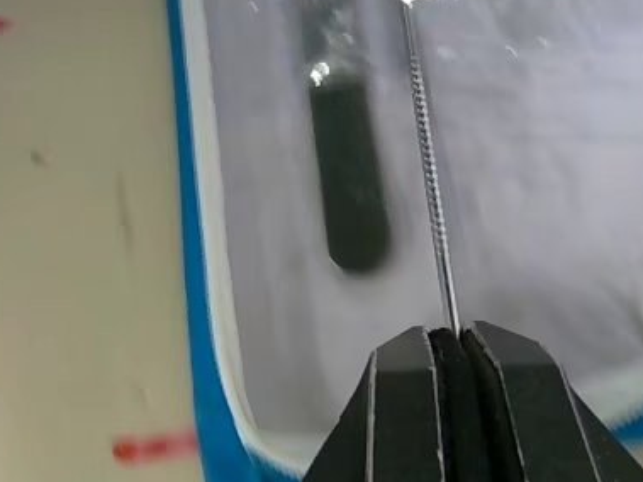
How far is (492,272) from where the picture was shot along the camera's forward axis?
0.384 ft

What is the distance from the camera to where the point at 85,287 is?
0.443 feet

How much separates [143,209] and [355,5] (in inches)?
2.32

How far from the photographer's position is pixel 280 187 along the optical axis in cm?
13.1

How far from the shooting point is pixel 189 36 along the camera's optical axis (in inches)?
5.66

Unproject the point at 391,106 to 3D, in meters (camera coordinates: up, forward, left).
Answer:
(0.026, 0.130, -0.014)

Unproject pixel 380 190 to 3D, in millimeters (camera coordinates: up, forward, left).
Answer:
(9, 125, -11)

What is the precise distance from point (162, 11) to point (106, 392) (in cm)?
8.1

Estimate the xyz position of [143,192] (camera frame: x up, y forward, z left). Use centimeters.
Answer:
(0.9, 13.9, 3.5)

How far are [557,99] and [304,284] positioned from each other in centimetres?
5.9

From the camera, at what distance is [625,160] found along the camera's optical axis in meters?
0.119

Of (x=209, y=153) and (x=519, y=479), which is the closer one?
(x=519, y=479)

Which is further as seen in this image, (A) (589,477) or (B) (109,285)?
(B) (109,285)

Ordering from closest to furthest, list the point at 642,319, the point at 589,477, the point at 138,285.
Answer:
the point at 589,477, the point at 642,319, the point at 138,285

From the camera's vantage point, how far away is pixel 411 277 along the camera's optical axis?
0.120m

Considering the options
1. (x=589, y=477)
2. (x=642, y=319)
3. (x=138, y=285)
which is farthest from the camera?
(x=138, y=285)

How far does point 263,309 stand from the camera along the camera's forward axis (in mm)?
124

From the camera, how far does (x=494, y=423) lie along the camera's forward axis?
0.066 metres

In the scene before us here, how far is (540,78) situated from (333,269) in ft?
0.176

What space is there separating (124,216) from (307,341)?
0.153 ft

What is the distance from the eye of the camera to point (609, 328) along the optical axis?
10.9 centimetres

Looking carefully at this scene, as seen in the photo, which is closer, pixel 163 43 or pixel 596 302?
pixel 596 302
